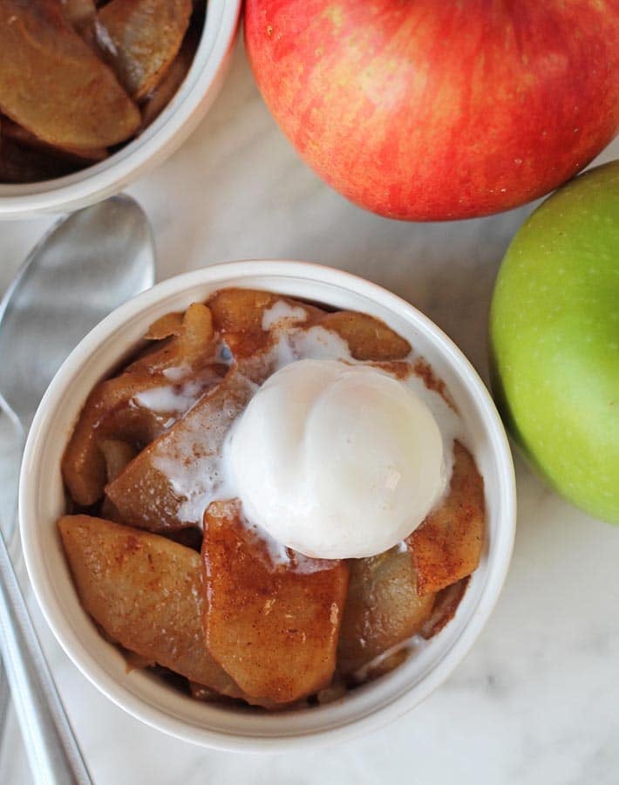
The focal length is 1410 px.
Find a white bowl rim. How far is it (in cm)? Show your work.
Position in the image: (305, 737)
Edge pixels: (235, 262), (298, 747)
Span in pixels = √((298 - 235)² + (747 - 262)²) = 489 px
Actual span ≈ 9.0 cm
Depth = focal length × actual span / span in pixels = 1410 × 9.0 / 489 = 26.0 cm
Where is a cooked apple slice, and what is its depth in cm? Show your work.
Position in the image: (268, 610)
Edge pixels: (211, 504), (312, 692)
Span in pixels = √((312 - 211)² + (692 - 504)²) = 213 px
Actual span ≈ 3.9 cm
Depth = focal length × actual span / span in pixels = 1410 × 3.9 / 213 = 25.8 cm
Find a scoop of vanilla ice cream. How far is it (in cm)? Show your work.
Position in the image: (336, 459)
Edge pixels: (229, 436), (445, 481)
Span in pixels = √((445 - 229)² + (481 - 436)²) = 221 px
Actual span ≈ 4.0 cm
Depth = focal length × actual span / span in pixels = 1410 × 4.0 / 221 = 25.5 cm
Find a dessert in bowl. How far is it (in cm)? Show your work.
Position in the image: (275, 503)
Edge pixels: (21, 510), (513, 500)
Span in pixels = √((513 - 21)² + (510 - 500)²) = 492 px
Actual span ≈ 9.2 cm
Depth = focal length × actual span / span in pixels = 1410 × 9.2 / 492 = 26.4 cm
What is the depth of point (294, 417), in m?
0.256
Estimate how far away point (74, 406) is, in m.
0.269
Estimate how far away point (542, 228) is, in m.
0.263
